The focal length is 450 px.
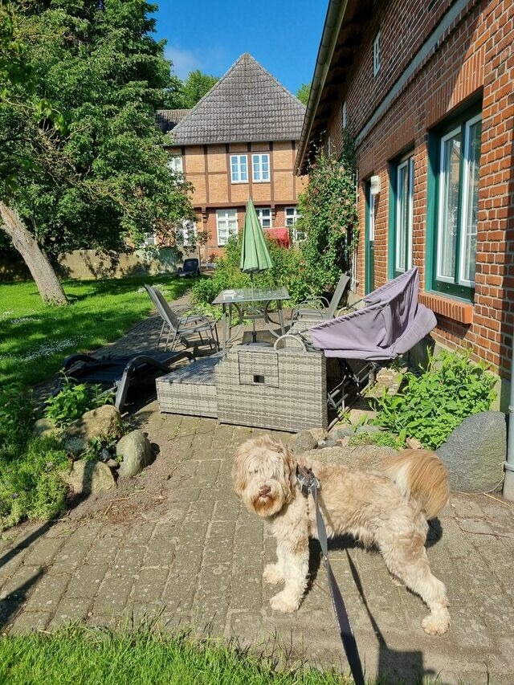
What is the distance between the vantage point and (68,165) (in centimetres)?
1448

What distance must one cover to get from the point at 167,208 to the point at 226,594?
1643cm

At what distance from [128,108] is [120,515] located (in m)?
17.1

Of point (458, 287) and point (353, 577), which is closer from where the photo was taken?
point (353, 577)

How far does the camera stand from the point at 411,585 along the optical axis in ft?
7.39

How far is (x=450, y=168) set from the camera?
4863mm

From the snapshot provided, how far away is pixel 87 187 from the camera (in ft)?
43.2

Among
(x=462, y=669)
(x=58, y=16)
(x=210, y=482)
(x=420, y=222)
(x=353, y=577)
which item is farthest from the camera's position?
(x=58, y=16)

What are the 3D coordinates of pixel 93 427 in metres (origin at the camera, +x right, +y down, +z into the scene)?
(-1.47, 0.77, 4.07)

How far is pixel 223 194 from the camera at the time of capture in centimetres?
3066

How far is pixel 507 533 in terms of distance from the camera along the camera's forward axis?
2887mm

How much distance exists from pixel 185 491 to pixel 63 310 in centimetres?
1121

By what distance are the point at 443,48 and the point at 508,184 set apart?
211cm

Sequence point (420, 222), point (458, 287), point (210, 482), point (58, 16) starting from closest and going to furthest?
1. point (210, 482)
2. point (458, 287)
3. point (420, 222)
4. point (58, 16)

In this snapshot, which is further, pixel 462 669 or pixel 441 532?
pixel 441 532

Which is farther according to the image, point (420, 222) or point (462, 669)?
point (420, 222)

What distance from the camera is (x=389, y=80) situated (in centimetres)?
648

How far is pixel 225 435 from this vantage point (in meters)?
4.70

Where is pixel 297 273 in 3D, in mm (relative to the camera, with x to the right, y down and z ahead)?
(1136, -1935, 12648)

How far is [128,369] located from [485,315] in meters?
3.63

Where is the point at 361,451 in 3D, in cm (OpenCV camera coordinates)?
(86, 91, 375)

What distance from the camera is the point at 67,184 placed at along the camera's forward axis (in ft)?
47.0

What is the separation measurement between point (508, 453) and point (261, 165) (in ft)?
98.8
